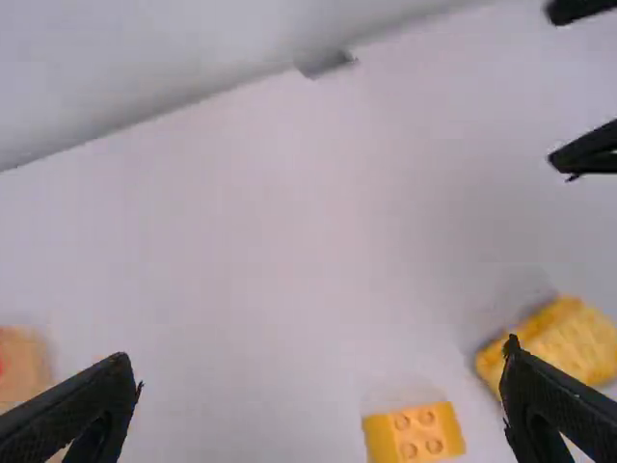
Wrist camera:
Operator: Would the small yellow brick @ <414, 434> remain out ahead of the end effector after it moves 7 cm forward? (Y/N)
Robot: Y
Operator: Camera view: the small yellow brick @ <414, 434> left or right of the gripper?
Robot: Pretty sure it's right.
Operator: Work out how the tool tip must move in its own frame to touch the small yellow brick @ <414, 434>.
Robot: It's 6.1 cm right, 14.5 cm down and 8.7 cm forward in the gripper's frame.
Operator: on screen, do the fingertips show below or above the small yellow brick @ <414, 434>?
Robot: The fingertips appear above the small yellow brick @ <414, 434> in the frame.
